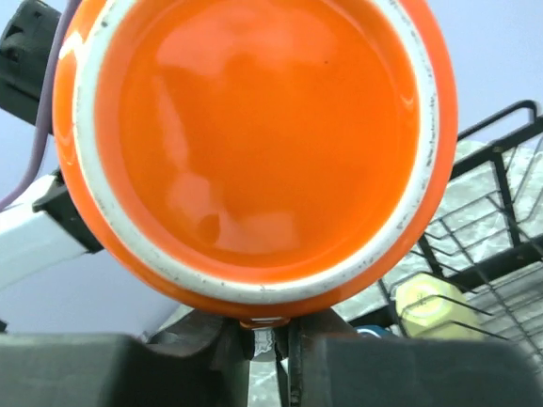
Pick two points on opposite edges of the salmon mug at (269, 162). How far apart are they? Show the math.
Real span ≈ 8.5 cm
Opposite edges: (60, 162), (452, 162)
Apparent span = 452 - 60 = 392 px
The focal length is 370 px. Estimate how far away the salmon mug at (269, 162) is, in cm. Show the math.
Depth = focal length × real span / apparent span = 370 × 8.5 / 392 = 8.0 cm
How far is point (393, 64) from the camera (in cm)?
7.8
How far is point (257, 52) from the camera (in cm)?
8.0
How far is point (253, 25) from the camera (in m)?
0.078
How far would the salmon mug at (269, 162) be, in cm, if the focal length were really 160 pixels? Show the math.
Depth = focal length × real span / apparent span = 160 × 8.5 / 392 = 3.5 cm
